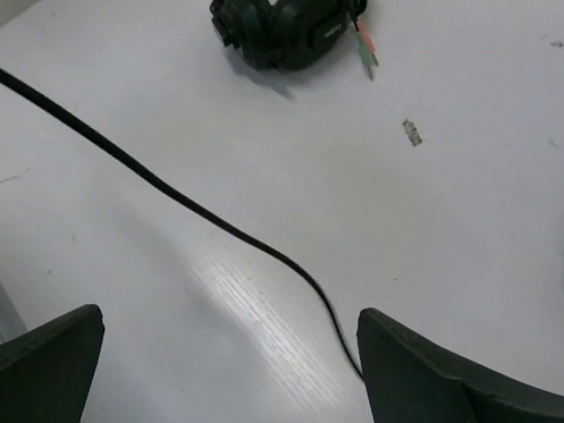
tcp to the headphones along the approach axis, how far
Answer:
349 millimetres
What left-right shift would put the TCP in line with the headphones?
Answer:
right by 44 millimetres
